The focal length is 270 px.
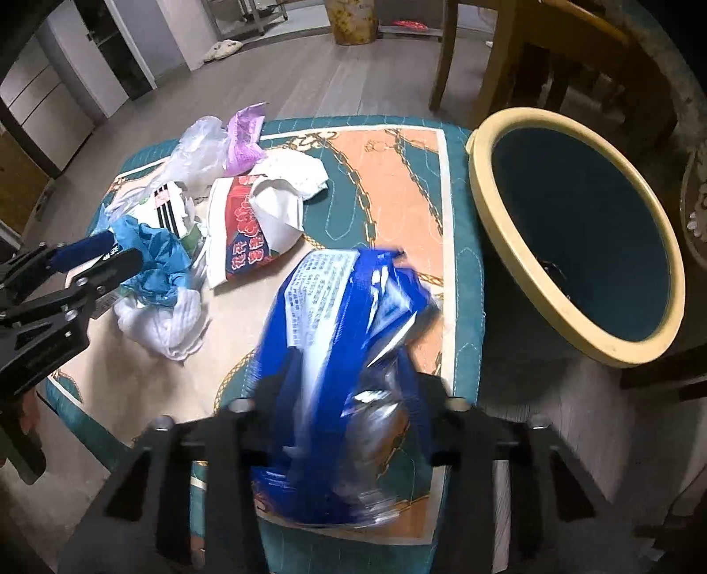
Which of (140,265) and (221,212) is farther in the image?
(221,212)

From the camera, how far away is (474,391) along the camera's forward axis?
14.0cm

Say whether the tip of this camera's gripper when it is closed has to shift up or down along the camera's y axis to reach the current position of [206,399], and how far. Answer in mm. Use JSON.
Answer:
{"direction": "down", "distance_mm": 40}

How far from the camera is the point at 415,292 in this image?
12.1 centimetres

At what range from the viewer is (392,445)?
0.435 ft

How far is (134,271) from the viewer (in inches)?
5.00

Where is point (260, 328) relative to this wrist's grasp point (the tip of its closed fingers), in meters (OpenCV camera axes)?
(-0.061, -0.010, 0.043)

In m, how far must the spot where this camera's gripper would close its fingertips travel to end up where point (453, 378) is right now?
0.06

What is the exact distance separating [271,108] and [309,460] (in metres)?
0.88

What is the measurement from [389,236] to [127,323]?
0.21 meters

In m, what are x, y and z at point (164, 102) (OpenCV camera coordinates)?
(-1.019, -1.019, 0.948)

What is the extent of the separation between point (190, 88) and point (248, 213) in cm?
147.5

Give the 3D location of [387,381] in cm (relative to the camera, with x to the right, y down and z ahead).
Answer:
(1.6, 4.1, 11.5)

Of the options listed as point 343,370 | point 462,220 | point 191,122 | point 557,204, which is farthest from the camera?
point 191,122

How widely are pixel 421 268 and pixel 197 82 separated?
5.285ft

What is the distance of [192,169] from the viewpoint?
7.96 inches

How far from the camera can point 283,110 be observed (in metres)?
0.65

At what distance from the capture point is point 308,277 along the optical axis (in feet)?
0.42

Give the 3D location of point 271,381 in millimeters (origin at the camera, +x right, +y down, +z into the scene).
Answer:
(-28, 33, 90)

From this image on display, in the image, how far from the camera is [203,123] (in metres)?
0.21

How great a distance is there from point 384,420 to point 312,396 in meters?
0.04

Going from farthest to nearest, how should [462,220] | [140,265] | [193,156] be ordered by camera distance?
[193,156], [462,220], [140,265]

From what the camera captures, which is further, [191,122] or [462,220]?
[191,122]

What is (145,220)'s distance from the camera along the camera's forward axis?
0.564 ft

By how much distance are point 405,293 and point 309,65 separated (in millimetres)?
1123

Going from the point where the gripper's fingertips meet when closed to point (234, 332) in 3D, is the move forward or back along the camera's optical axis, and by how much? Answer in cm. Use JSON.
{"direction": "forward", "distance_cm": 4.5}

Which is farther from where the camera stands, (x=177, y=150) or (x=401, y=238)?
(x=177, y=150)
